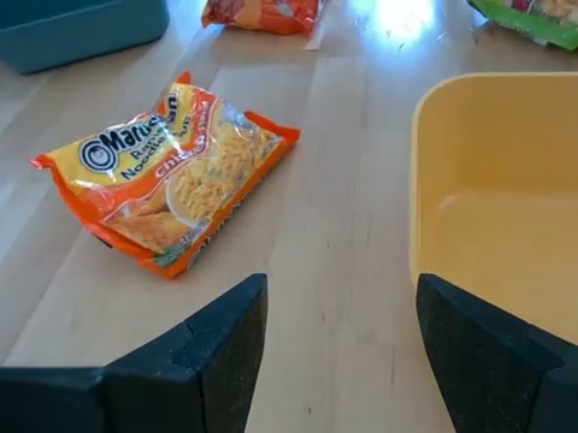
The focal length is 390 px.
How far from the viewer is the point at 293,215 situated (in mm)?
256

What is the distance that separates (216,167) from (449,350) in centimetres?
19.3

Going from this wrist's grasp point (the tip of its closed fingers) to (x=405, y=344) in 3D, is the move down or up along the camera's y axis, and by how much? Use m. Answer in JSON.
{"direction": "down", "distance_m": 0.045}

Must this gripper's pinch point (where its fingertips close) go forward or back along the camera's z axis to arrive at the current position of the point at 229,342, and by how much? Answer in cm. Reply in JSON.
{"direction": "back", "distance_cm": 3.8}

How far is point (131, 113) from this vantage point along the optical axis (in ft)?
1.167

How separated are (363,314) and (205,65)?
11.65 inches

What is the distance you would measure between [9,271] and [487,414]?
11.76 inches

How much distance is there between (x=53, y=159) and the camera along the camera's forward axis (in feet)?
0.779

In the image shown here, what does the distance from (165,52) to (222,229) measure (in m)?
0.253

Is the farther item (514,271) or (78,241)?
(78,241)

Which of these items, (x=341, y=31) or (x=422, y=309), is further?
(x=341, y=31)

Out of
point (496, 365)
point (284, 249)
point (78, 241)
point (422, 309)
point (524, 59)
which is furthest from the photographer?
point (524, 59)

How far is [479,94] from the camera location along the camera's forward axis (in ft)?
0.624

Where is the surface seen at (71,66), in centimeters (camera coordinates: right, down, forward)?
(-23.2, -16.1, 42.5)

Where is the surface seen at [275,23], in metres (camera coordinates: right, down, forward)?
(-0.013, -0.191, 0.386)

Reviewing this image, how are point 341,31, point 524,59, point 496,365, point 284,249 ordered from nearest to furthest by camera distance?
point 496,365 → point 284,249 → point 524,59 → point 341,31

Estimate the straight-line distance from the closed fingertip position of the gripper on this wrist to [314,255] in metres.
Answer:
0.126

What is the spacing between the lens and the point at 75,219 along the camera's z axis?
28.6 cm

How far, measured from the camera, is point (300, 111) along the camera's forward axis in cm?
32.0

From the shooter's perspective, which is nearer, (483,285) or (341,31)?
(483,285)

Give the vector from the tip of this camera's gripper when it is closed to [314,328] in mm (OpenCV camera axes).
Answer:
(-1, 40, 98)

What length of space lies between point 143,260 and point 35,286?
3.20 inches

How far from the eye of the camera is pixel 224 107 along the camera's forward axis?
0.274 m

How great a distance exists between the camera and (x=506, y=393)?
0.211ft

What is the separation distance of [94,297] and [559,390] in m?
0.248

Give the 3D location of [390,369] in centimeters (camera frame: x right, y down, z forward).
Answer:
(5.0, 7.5, 18.8)

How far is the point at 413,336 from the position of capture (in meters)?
0.196
